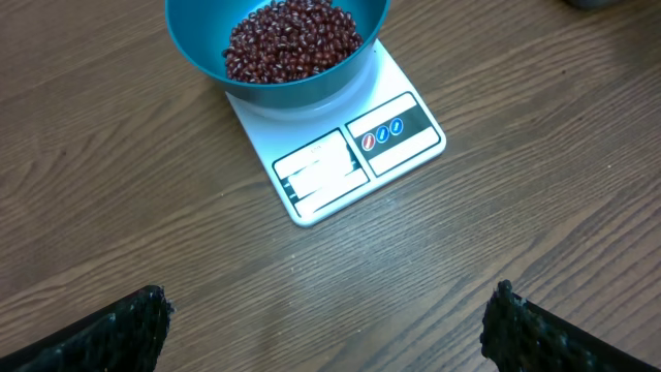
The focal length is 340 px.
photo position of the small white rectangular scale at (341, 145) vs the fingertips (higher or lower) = higher
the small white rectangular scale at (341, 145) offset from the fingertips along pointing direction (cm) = 20.8
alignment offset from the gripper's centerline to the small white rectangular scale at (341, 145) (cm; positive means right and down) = (0.8, 2.4)
